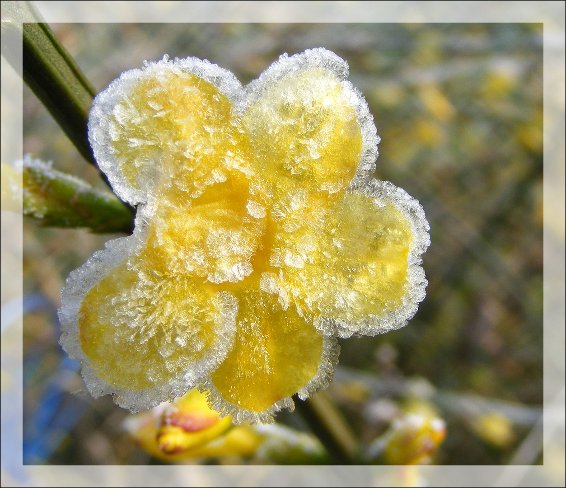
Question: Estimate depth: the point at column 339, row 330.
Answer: 38 millimeters

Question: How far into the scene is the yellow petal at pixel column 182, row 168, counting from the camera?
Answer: 36 millimeters

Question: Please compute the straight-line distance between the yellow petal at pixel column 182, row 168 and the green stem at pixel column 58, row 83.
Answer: 11 millimeters

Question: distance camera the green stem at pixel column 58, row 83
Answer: 41 millimeters

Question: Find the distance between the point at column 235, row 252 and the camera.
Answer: 37 millimeters

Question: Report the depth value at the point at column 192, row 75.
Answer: 37 millimeters

